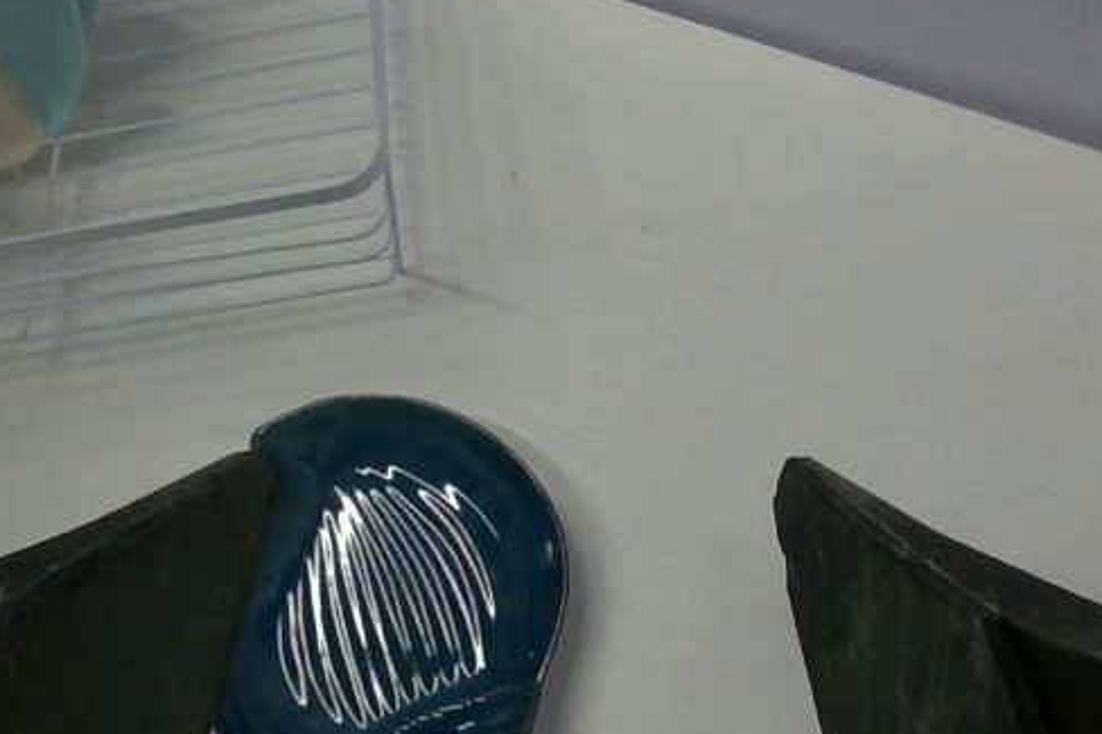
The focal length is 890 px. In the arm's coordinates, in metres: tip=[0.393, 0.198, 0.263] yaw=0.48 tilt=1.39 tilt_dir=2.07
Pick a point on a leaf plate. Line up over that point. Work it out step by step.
Leaf plate: at (405, 622)
Going straight down, the gripper lands at: (610, 705)
Offset right in the picture ≈ -0.080 m
Offset up in the picture ≈ 0.028 m
Picture right, in the arm's axes = (cos(yaw), sin(yaw)) = (cos(0.48), sin(0.48)) = (0.887, 0.462)
Picture up, in the arm's axes = (-sin(yaw), cos(yaw)) = (-0.462, 0.887)
Move = offset right × picture right + offset up × picture up = -0.080 × (0.887, 0.462) + 0.028 × (-0.462, 0.887) = (-0.084, -0.012) m
Target = tip + move = (0.393, 0.198) + (-0.084, -0.012) = (0.309, 0.186) m
Distance to move = √((-0.084)² + (-0.012)²) = 0.085 m
Lined up already (within 0.02 m)? 0.085 ≥ 0.02, so no
